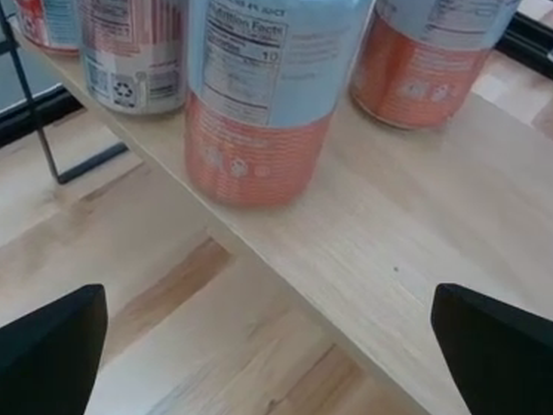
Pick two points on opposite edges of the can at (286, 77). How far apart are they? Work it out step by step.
Real span ≈ 5.9 cm
Edges: (188, 75), (346, 79)
Span in pixels = √((346 − 188)² + (79 − 75)²) = 158 px
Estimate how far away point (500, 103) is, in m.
0.539
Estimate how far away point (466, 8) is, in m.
0.211
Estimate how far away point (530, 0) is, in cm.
66.5
